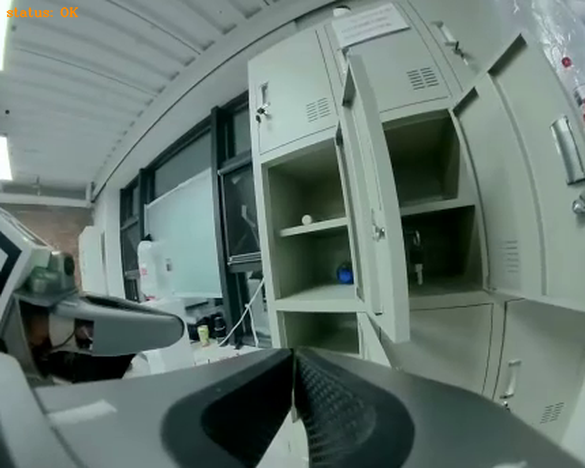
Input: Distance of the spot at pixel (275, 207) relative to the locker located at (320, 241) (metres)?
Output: 0.35
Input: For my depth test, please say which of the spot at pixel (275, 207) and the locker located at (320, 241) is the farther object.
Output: locker located at (320, 241)
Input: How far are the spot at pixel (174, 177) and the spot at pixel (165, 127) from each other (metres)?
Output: 0.62
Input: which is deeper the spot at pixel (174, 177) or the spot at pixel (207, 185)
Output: spot at pixel (174, 177)
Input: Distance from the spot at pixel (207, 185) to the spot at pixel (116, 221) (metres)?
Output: 2.47
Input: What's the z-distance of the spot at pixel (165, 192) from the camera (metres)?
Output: 2.47
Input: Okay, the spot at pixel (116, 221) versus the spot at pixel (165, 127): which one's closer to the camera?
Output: spot at pixel (165, 127)
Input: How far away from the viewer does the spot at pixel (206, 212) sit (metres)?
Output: 1.90
